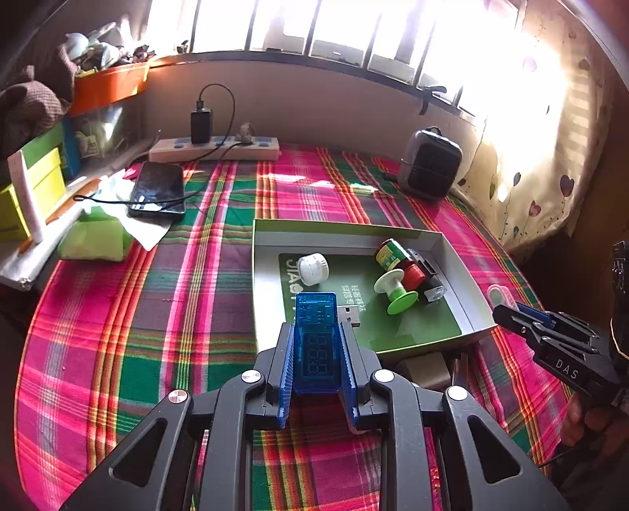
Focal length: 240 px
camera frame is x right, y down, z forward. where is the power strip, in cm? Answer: -8.8, -21.7, 39.7
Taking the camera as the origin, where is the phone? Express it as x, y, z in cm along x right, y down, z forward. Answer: -21.8, -12.0, 27.3
